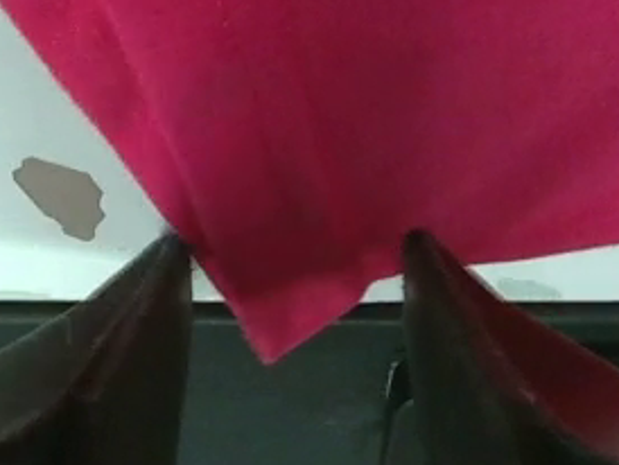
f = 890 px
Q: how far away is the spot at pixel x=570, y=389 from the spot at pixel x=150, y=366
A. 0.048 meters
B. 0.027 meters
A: A
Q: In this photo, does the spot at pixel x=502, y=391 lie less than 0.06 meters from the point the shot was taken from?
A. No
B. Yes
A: A
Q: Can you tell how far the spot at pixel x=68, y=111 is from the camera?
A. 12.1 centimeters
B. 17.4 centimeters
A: A
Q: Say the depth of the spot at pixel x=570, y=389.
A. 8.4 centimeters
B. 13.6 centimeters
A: A
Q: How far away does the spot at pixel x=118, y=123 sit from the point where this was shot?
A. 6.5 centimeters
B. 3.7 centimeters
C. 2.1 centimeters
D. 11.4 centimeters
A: D
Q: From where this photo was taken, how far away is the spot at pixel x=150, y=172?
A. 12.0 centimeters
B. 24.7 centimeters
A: A
